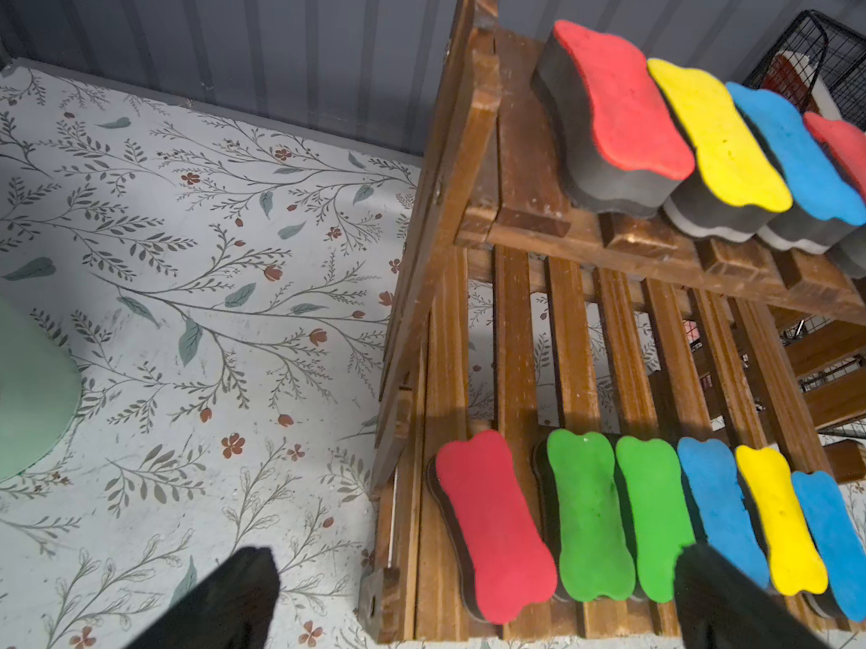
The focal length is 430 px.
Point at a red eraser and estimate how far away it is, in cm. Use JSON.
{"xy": [492, 525], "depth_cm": 18.1}
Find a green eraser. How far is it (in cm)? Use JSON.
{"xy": [587, 512], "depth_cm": 19.7}
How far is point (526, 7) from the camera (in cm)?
41.7
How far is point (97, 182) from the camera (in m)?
0.385
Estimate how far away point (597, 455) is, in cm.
21.4
